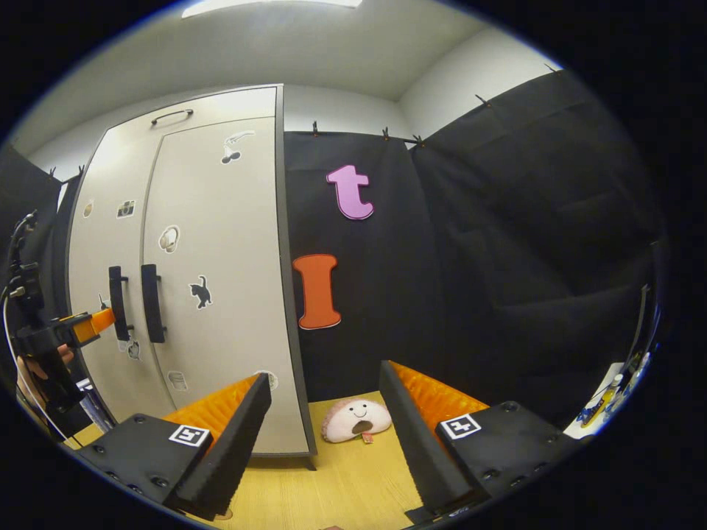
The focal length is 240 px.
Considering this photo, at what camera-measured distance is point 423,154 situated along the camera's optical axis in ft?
3.511

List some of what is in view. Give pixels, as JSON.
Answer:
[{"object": "wooden tabletop", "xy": [345, 478]}]

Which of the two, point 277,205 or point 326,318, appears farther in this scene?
point 326,318

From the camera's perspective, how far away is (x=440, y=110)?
4.433 ft

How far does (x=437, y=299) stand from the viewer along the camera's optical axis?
102.6 cm

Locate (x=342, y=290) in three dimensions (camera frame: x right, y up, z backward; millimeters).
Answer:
(-45, -116, -940)

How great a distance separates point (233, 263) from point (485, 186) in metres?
0.911

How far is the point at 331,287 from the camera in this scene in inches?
36.62

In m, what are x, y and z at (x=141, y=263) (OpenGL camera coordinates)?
(-0.365, 0.005, -0.283)

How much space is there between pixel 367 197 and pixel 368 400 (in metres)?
0.926

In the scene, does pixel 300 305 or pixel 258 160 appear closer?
pixel 258 160

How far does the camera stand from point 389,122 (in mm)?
1643

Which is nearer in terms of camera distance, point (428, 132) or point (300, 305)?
point (300, 305)

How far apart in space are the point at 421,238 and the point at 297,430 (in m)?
0.952

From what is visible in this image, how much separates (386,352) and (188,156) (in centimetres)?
104.6

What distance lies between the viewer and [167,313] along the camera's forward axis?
292mm

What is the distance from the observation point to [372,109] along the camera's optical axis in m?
1.613

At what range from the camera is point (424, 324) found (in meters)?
1.004
